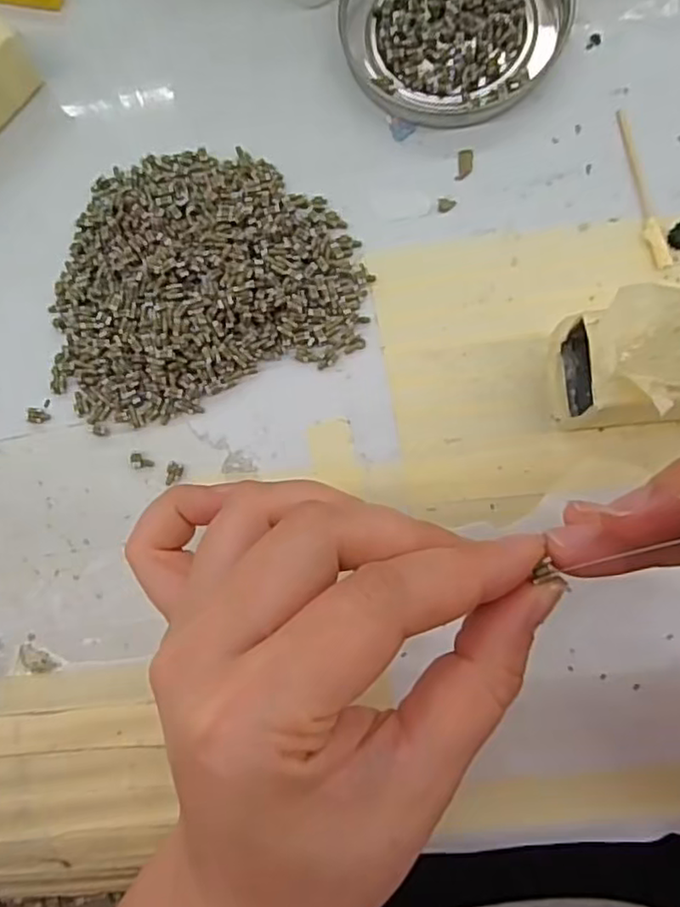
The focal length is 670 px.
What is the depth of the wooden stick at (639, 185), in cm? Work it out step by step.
Edge pixels: (616, 113), (667, 269)
Physical span ≈ 5.6 cm
Span in pixels = √((667 − 616)² + (269 − 113)²) = 164 px
Distance from the camera = focal length × physical span ÷ span in pixels = 670 × 5.6 ÷ 164 = 22.9 cm
